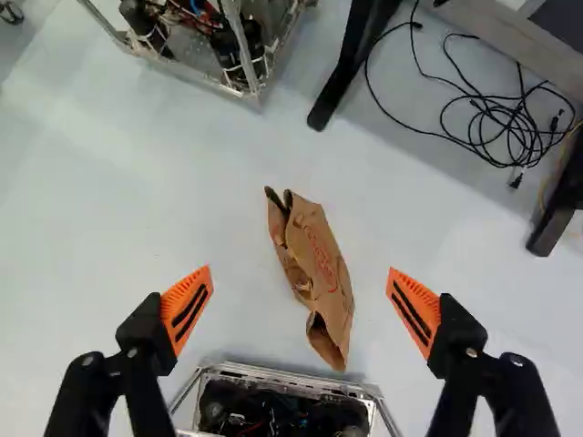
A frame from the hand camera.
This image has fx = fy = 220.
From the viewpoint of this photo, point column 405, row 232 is 0.750 m away.
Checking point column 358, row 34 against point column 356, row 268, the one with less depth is point column 358, row 34.
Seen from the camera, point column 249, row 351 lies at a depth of 0.728 m.
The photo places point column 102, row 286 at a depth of 0.736 m.
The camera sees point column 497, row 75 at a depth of 0.772 m.
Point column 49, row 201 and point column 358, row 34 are 1.129 m apart.
